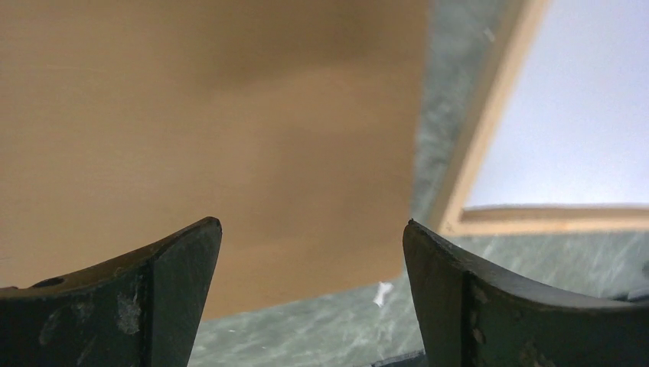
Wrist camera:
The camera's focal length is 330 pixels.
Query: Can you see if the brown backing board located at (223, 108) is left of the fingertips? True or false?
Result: True
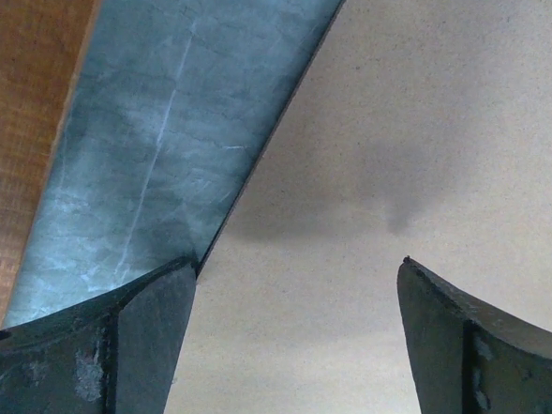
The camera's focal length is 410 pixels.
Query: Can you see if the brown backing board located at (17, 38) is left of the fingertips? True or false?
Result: True
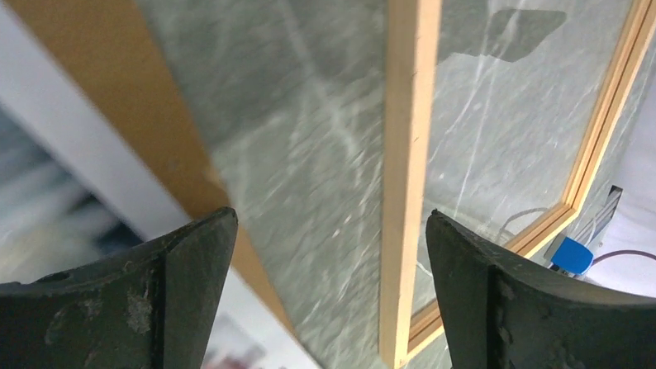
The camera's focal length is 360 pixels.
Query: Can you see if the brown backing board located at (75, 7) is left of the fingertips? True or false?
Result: True
